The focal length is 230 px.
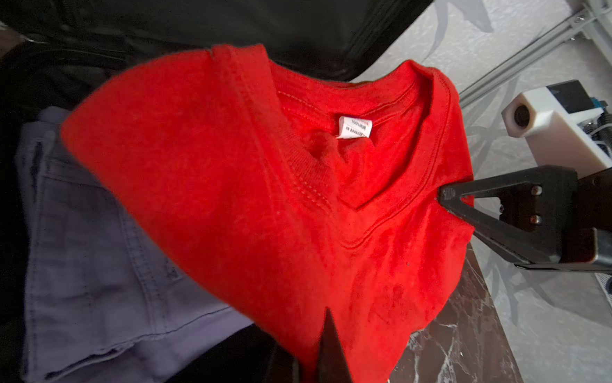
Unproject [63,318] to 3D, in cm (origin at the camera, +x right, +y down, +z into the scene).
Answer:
(-16.2, 7.9, 16.0)

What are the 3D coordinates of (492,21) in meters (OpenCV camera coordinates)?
(0.385, -0.328, 0.470)

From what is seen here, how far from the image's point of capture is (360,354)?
147mm

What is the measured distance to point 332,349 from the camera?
7.1 cm

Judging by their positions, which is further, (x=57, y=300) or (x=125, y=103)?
(x=57, y=300)

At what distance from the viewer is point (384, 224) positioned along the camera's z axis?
0.586 feet

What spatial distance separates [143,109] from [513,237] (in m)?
0.235

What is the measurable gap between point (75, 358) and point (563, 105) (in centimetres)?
40.5

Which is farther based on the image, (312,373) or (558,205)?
(558,205)

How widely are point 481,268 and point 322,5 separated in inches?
29.52

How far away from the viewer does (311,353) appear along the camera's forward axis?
0.235ft

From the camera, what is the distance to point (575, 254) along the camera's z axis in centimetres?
14.9

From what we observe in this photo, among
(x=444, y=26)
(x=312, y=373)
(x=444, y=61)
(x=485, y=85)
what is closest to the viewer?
(x=312, y=373)

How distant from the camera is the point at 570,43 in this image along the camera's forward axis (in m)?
0.506

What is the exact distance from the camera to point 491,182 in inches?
7.36

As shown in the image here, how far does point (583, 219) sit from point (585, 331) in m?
0.618

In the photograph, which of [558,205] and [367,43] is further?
[367,43]

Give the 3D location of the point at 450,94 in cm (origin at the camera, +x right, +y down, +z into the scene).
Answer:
(12.3, -7.7, 19.6)

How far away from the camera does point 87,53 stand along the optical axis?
0.698 feet

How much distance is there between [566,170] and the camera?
169 millimetres

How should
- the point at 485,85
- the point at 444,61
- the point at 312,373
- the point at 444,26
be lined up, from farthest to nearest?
the point at 485,85, the point at 444,61, the point at 444,26, the point at 312,373

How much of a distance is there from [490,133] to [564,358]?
1.737ft

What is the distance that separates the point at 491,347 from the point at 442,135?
0.578 meters
